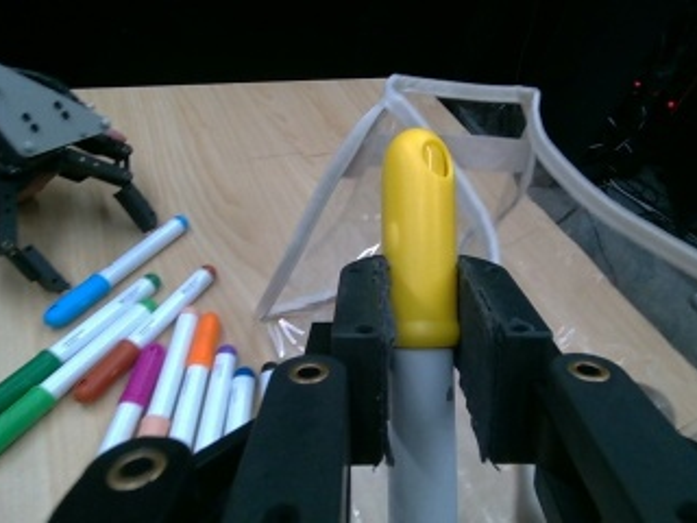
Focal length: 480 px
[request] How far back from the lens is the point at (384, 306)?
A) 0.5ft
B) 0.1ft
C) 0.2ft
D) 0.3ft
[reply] D
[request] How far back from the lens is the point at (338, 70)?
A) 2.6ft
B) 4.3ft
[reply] B
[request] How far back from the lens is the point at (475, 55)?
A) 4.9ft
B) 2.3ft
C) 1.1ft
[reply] A
